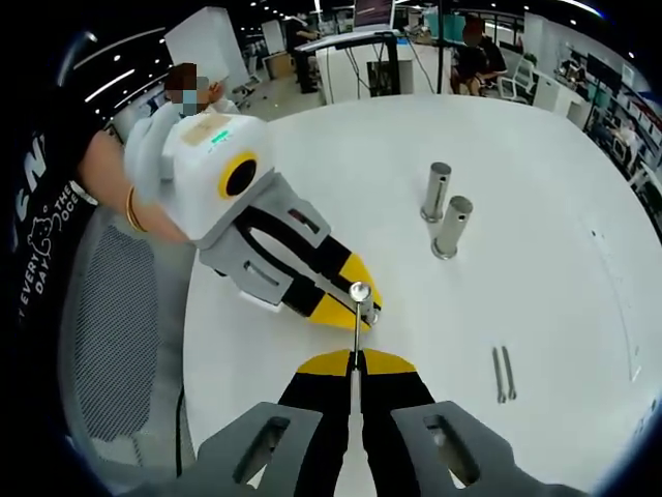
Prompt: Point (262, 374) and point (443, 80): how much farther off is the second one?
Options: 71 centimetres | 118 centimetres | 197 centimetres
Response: 118 centimetres

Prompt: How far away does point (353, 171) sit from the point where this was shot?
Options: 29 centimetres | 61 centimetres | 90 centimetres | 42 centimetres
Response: 29 centimetres

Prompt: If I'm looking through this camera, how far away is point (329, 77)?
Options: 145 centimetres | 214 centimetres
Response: 145 centimetres

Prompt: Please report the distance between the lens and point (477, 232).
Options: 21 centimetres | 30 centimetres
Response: 21 centimetres

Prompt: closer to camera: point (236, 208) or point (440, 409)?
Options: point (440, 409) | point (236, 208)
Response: point (440, 409)

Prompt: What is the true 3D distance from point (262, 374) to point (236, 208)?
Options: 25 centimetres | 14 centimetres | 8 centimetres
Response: 14 centimetres

